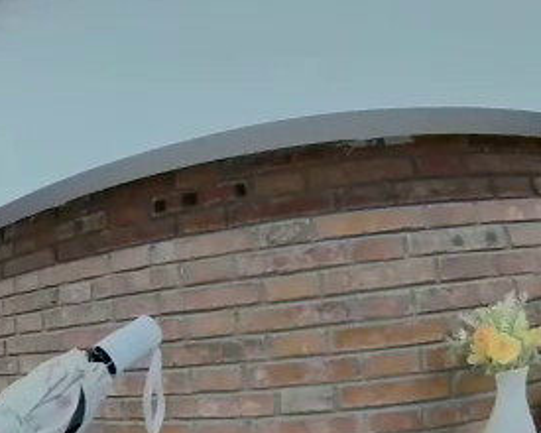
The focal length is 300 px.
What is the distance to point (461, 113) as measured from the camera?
56.7 centimetres

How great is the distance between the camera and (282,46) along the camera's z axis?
0.636 m

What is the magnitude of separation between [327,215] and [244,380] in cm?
39.1

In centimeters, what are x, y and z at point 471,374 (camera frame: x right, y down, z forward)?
(42.8, 29.7, 49.7)

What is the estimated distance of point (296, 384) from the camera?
20.74 inches

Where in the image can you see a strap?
[154,400]

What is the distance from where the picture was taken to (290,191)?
671 millimetres

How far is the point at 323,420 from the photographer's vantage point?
495 millimetres

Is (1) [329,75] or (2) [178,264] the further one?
(2) [178,264]

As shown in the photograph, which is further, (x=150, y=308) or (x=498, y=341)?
(x=150, y=308)

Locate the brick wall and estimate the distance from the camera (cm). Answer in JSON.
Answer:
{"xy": [400, 282], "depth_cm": 58.0}

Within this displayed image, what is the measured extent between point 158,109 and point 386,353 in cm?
68.3

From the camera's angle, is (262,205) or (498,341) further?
(262,205)

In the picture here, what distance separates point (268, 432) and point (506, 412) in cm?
45.1

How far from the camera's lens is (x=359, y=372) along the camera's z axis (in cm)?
52.3

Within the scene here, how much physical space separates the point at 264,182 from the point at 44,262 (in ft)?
2.084

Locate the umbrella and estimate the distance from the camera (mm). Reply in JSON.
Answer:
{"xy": [6, 408], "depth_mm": 125}

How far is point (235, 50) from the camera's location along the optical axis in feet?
2.121

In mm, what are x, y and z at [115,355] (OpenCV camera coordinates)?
(-132, 110, 210)

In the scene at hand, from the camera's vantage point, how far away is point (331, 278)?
1.958ft
